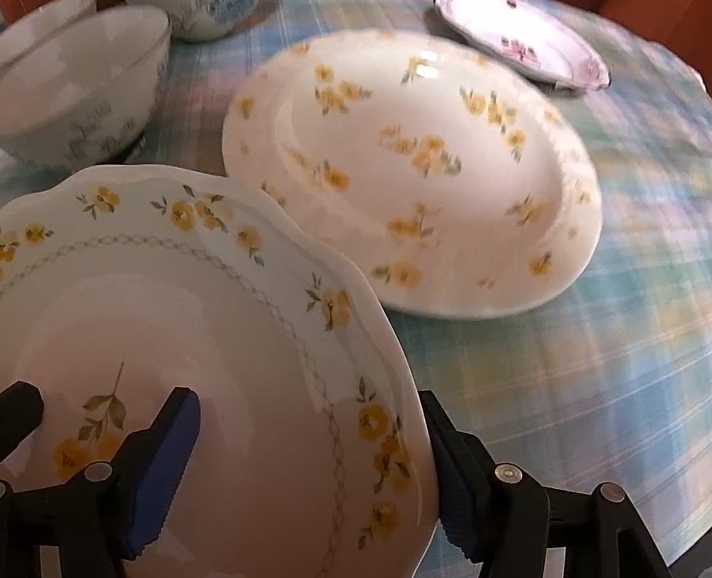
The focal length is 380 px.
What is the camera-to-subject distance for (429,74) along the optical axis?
22.0 cm

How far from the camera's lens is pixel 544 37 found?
0.985ft

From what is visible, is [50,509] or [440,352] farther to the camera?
[440,352]

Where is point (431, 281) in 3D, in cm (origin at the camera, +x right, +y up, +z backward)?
(2.8, 0.3, -14.1)

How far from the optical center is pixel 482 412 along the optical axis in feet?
0.51

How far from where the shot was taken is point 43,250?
0.11 metres

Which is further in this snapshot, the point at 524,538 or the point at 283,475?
the point at 283,475

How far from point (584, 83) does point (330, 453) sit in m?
0.33

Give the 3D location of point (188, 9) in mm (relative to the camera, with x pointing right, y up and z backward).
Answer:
(-108, 200, -198)

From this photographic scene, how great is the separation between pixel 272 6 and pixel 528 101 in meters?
0.25

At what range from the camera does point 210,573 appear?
86 millimetres

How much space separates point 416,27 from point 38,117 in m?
0.31

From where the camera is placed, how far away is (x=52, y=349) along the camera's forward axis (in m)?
0.10

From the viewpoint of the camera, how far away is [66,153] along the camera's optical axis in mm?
138

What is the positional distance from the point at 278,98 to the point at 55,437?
7.38 inches

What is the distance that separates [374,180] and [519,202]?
7.9cm

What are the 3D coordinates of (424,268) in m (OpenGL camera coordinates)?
(0.026, 0.008, -0.144)

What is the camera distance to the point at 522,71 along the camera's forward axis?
24.5 centimetres

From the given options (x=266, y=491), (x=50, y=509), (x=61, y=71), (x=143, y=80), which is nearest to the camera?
(x=50, y=509)

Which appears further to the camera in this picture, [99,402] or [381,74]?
[381,74]

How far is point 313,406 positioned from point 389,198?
11.8cm

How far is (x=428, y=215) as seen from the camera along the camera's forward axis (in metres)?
0.19

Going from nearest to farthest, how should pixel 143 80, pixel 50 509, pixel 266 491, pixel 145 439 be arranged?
1. pixel 50 509
2. pixel 145 439
3. pixel 266 491
4. pixel 143 80
